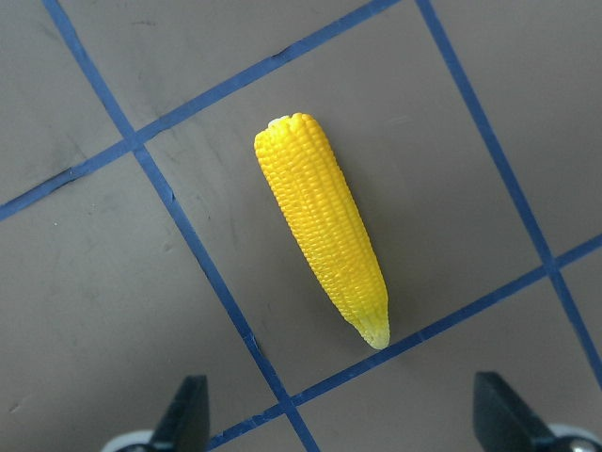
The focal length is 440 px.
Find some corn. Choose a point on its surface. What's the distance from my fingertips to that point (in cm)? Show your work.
Where the fingertips would meet: at (337, 384), depth ~ 16.0 cm
Corn: at (324, 231), depth ~ 29.7 cm
Forward = object depth - fingertip depth = 29.7 - 16.0 = 13.7 cm
Right of the fingertips ~ 0.2 cm
Down from the fingertips ~ -5.4 cm
Straight-line distance = sqrt(forward**2 + right**2 + down**2) = sqrt(13.7**2 + 0.2**2 + (-5.4)**2) = 14.7 cm
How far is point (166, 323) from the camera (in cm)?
34.5
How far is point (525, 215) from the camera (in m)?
0.342
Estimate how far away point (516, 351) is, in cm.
35.4
